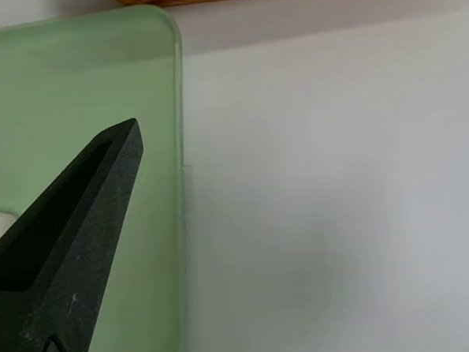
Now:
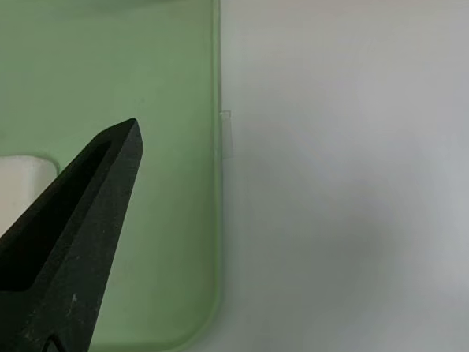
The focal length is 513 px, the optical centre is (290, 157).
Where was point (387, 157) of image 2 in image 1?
[339, 208]
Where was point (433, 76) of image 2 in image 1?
[379, 133]
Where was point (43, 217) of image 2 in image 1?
on the gripper
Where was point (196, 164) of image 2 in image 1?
[159, 217]
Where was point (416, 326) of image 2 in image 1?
out of view
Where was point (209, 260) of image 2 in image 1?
[172, 310]
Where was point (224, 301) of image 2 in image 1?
[187, 350]
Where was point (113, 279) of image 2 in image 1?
hidden
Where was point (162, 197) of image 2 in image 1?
[126, 249]
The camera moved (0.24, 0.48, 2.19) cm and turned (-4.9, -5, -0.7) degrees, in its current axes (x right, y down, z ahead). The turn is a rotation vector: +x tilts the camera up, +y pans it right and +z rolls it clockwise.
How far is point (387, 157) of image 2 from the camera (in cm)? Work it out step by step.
In image 1: (339, 208)
Lens distortion: small
Corrected for the turn = (339, 208) rotated by (4.9, 5, 0.7) degrees = (384, 165)
Disparity in y = 165 − 157 = 8 px, too small to triangulate
Depth ≈ 28.8 cm
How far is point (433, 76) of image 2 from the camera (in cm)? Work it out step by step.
In image 1: (379, 133)
Lens distortion: small
Corrected for the turn = (379, 133) rotated by (4.9, 5, 0.7) degrees = (427, 89)
Disparity in y = 89 − 76 = 13 px
Pixels from centre = 89 − 157 = -68 px
Depth = (focal length × move down − pixels from centre × move ahead) / disparity = (513 × 0.48 − (-68) × 2.19) / 13 = (246.24 − (-148.92)) / 13 = 395.16 / 13 = 30.4 cm
